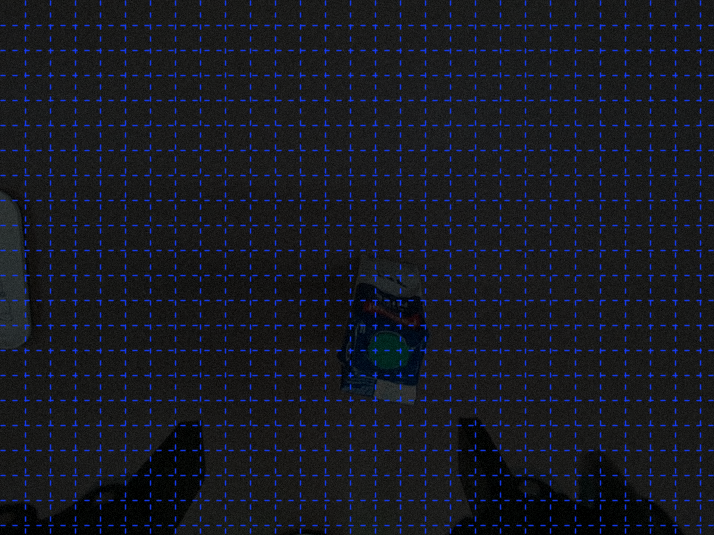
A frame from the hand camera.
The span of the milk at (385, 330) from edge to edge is 7 centimeters.
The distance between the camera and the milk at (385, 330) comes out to 38 centimeters.
